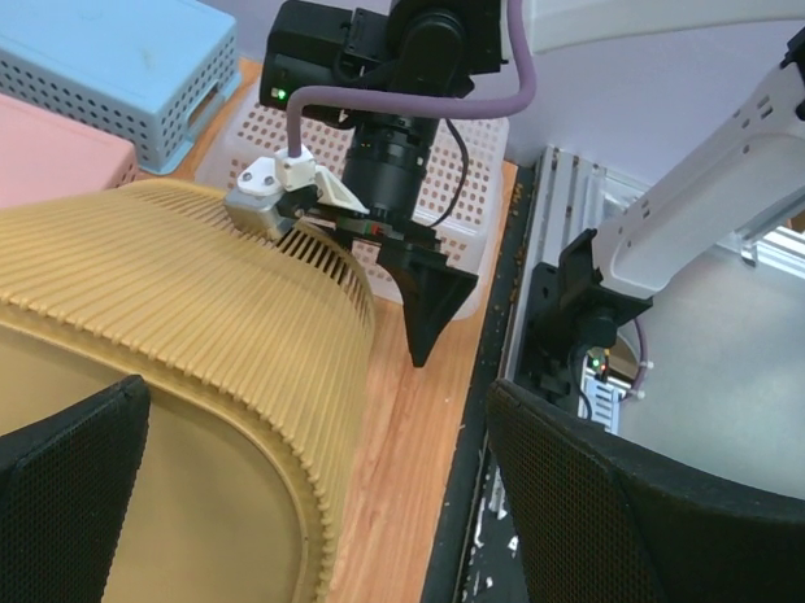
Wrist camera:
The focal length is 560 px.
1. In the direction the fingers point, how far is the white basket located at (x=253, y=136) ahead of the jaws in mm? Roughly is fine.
405 mm along the approach axis.
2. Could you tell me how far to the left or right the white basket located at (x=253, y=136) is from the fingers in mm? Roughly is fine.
Just about 71 mm to the left.
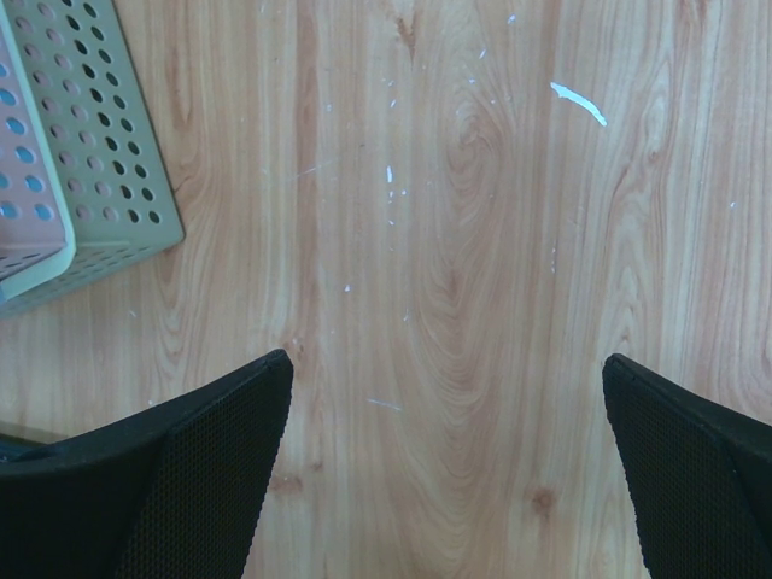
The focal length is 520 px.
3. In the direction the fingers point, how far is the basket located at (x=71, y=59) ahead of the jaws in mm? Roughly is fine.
205 mm along the approach axis.
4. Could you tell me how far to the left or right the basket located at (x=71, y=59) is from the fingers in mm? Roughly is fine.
Just about 217 mm to the left.
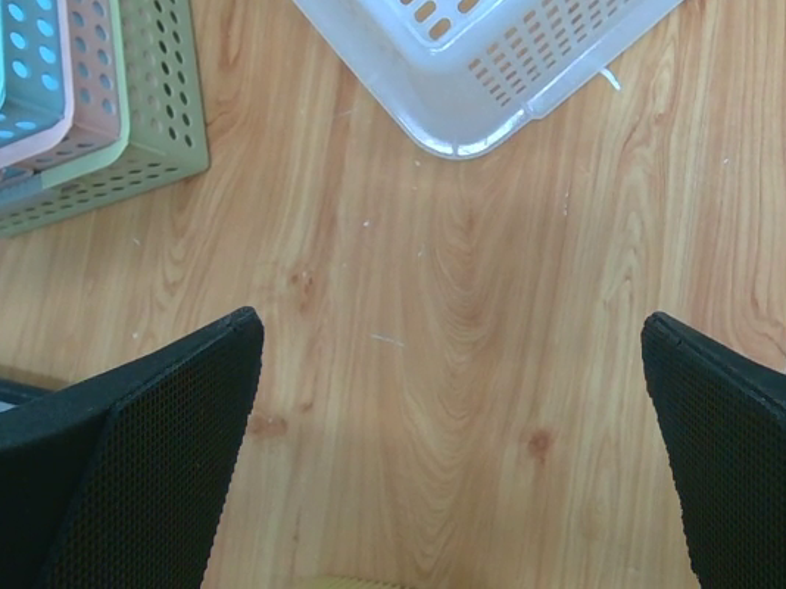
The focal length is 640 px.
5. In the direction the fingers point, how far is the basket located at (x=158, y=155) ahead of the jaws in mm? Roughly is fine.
196 mm along the approach axis.
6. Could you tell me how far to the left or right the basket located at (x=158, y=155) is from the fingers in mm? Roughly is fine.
Just about 178 mm to the left.
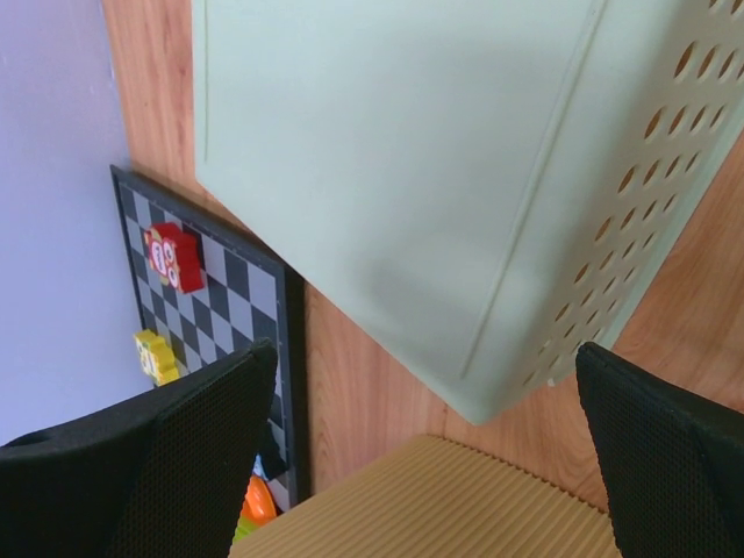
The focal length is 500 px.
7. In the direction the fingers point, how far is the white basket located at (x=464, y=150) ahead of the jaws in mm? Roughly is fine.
31 mm along the approach axis.
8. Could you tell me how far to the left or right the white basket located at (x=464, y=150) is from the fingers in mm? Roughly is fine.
Just about 10 mm to the right.
